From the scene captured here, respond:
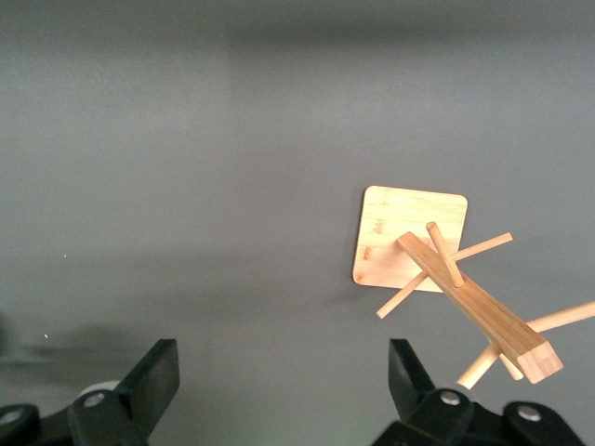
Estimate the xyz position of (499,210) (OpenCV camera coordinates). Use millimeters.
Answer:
(317, -22, 568)

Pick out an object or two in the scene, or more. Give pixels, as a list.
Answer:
- stand [438,256]

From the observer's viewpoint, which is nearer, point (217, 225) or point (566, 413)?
point (217, 225)

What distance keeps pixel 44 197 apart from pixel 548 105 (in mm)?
791

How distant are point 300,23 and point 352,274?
387 mm

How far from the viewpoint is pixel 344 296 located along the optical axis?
0.598 m

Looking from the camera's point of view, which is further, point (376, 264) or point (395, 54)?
point (376, 264)

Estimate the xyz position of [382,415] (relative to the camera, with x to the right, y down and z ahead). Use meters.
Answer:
(0.148, 0.345, 0.644)

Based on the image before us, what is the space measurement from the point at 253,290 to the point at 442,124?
39.4 cm

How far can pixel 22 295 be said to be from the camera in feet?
1.959

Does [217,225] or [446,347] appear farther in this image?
[446,347]

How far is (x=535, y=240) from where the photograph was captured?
0.578 m

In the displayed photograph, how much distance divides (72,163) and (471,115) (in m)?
0.617

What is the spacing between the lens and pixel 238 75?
0.527m

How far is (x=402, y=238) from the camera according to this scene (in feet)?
1.838

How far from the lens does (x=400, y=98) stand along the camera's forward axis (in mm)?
533

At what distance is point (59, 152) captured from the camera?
0.550m

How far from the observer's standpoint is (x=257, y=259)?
1.919 ft
